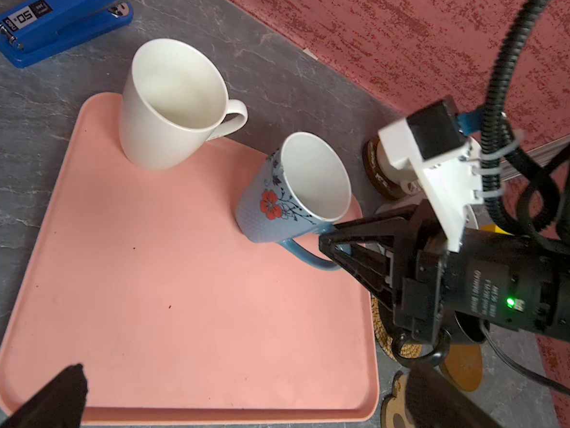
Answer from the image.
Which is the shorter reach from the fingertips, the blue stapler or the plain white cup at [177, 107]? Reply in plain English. Of the blue stapler and the plain white cup at [177, 107], the one the claw is nearest to is the plain white cup.
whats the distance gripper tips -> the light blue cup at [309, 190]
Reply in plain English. Measured from the fingertips, the light blue cup at [309, 190] is 10.0 inches away.
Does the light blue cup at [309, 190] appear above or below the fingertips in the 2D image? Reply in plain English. In the 2D image, the light blue cup at [309, 190] is above the fingertips.
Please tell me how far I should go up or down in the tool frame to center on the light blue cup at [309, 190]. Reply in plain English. The TCP, moving up or down in the tool frame to center on the light blue cup at [309, 190], needs to go 2.3 inches down.
